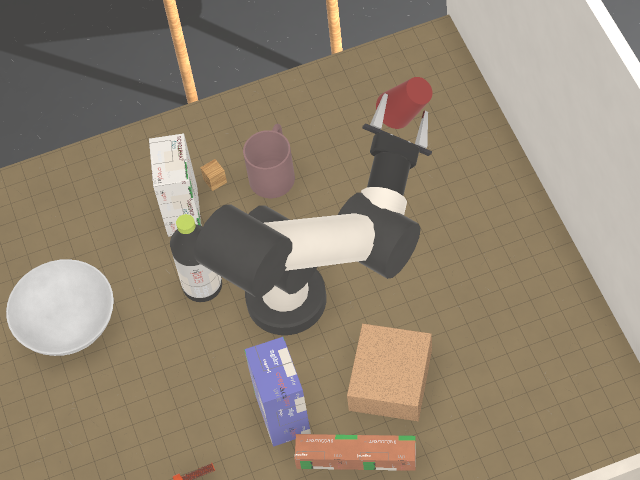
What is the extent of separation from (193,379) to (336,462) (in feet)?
0.969

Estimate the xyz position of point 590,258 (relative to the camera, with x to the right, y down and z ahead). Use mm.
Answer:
(455, 31, 2695)

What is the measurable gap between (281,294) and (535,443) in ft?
1.568

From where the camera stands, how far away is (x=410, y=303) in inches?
107.04

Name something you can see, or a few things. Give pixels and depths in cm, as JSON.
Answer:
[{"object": "bolt", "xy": [195, 473], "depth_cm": 256.6}, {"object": "box", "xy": [355, 452], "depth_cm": 254.0}]

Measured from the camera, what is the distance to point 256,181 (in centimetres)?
281.5

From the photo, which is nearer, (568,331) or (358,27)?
(568,331)

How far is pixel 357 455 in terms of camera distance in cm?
253.7

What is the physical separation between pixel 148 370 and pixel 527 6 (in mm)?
867

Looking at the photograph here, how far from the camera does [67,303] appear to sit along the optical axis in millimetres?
2763

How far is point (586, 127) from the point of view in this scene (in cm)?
247.2

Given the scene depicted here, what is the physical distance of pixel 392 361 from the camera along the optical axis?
259.9cm

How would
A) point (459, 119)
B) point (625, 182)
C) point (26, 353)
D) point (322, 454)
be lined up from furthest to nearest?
point (459, 119), point (26, 353), point (322, 454), point (625, 182)

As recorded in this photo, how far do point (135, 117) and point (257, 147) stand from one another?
4.319 ft

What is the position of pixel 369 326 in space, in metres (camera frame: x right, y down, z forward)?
(0.081, 0.142, 2.635)

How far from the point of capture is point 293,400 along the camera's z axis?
2.486m

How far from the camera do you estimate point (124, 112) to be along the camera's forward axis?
161.85 inches

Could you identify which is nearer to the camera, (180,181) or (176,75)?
(180,181)
